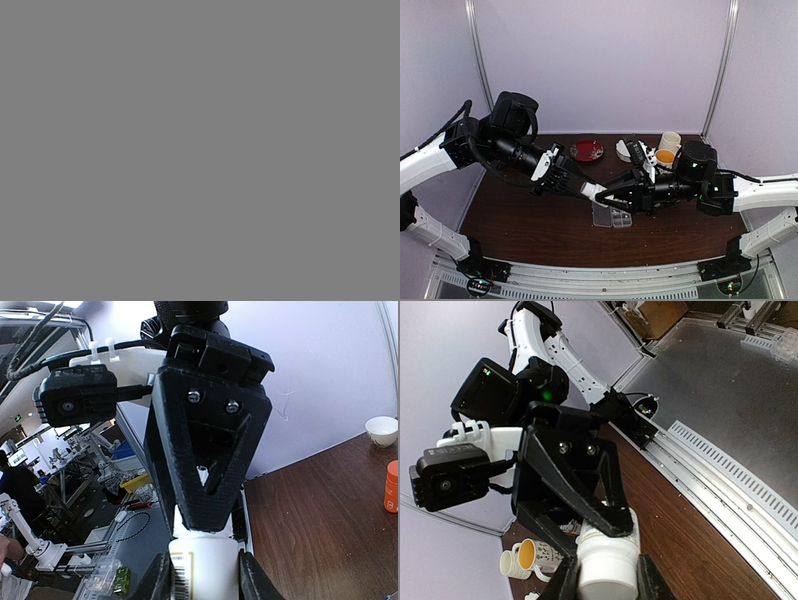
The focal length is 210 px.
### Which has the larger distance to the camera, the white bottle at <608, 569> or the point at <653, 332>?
the point at <653, 332>

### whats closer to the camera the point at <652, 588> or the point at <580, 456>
the point at <652, 588>

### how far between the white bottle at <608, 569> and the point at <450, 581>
0.800 metres

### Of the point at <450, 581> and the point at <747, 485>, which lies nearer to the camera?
the point at <747, 485>

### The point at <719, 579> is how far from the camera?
0.299 metres

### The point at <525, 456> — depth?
0.131 metres

